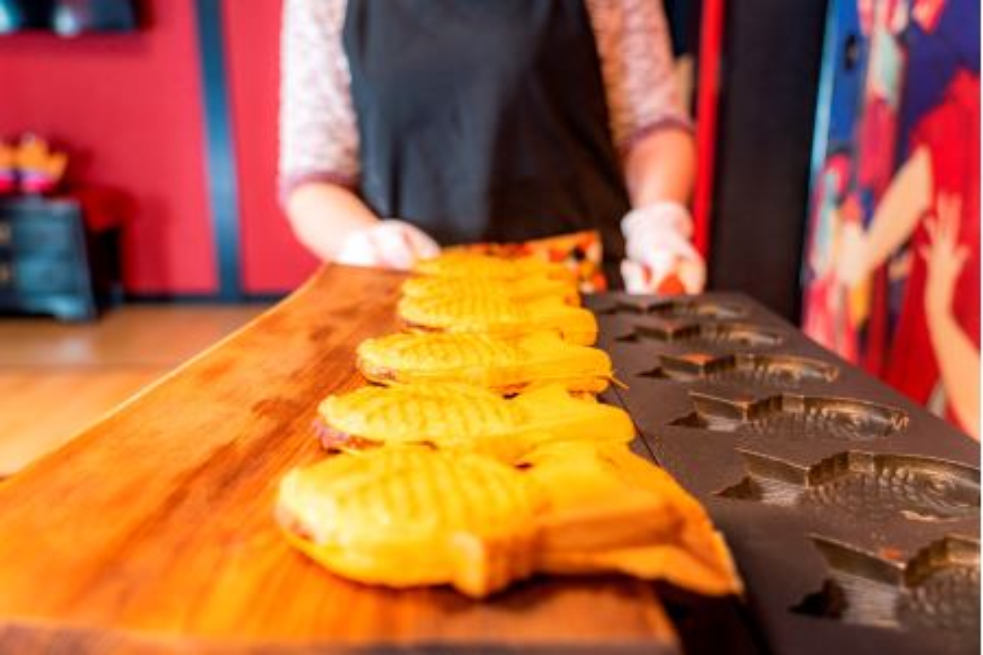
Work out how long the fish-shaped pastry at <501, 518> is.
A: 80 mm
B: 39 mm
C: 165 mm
C
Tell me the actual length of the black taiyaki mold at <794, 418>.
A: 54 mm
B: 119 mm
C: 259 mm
B
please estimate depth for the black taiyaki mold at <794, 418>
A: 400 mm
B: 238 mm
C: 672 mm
C
